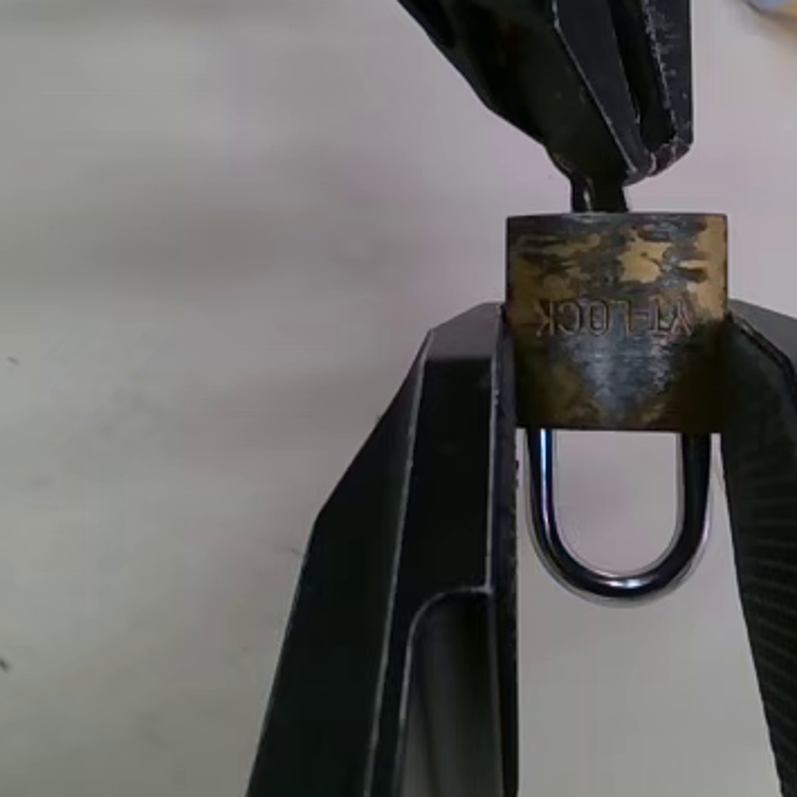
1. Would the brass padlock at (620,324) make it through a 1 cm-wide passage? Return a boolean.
false
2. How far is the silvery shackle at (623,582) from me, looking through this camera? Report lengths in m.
0.10 m
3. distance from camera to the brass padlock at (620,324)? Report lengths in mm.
96 mm
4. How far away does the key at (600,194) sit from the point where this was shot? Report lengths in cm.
11 cm
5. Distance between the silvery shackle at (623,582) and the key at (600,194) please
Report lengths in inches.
2 in
